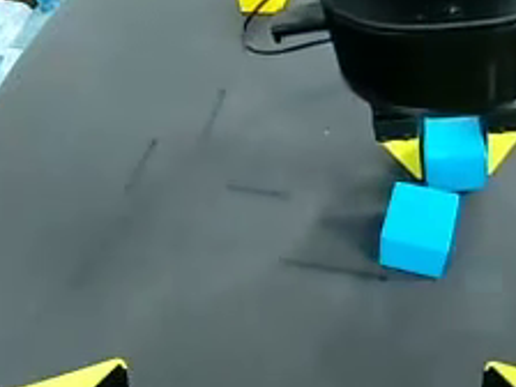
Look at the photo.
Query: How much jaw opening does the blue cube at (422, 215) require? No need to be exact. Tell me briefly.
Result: From the image, the width of the blue cube at (422, 215) is estimated at 3 cm.
